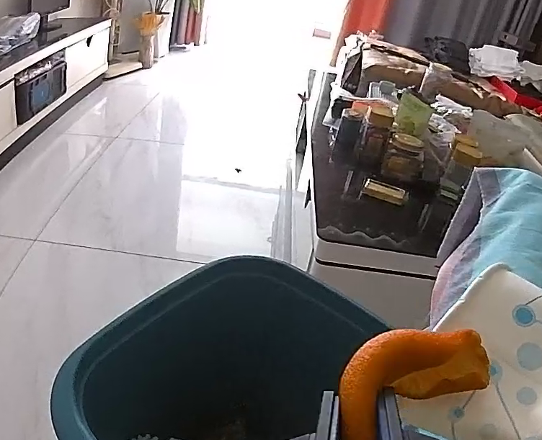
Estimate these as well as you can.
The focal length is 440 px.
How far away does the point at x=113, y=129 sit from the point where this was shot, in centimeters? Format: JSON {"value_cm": 214.4}
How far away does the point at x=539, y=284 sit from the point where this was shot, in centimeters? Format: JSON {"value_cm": 26.9}
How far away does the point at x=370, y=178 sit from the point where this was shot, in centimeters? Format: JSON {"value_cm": 108.8}
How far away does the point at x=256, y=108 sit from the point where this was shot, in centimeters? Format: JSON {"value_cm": 263.5}
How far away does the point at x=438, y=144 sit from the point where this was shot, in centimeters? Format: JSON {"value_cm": 106.4}
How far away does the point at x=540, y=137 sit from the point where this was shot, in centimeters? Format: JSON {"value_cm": 181.8}
